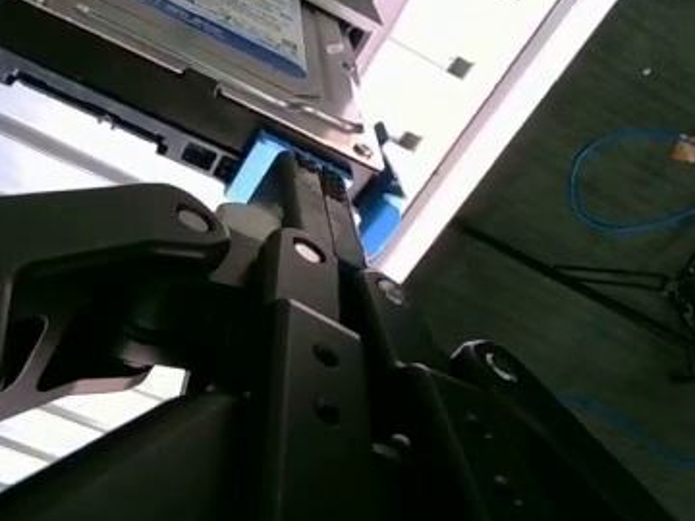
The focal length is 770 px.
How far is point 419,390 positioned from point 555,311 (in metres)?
1.41

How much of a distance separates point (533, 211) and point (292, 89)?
119.8 centimetres

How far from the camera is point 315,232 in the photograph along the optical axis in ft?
0.46

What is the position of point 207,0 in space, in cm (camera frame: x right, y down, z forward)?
(-4.1, -7.6, 21.8)

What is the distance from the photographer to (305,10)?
26.9cm

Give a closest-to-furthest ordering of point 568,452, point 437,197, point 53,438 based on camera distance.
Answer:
1. point 568,452
2. point 437,197
3. point 53,438

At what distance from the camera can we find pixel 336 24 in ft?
0.90

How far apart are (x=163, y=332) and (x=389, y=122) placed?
25.8cm

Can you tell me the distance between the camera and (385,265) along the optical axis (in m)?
0.39

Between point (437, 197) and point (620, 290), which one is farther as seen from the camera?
point (620, 290)

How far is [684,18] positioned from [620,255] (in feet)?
1.36

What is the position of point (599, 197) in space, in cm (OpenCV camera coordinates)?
(41.8, -10.6, 134.5)

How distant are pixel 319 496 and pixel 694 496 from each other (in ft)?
6.26

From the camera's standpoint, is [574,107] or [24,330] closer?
[24,330]

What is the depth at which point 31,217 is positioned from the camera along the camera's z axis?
0.09 m

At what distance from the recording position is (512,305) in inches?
56.77

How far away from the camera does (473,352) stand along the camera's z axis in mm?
124

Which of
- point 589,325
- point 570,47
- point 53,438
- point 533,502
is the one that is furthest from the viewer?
point 589,325

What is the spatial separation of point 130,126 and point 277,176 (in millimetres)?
44

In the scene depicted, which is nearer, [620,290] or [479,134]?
[479,134]

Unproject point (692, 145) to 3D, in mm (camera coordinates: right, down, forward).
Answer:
(549, -186, 1302)

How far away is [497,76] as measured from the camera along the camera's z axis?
345 millimetres

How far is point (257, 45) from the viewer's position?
21.0cm
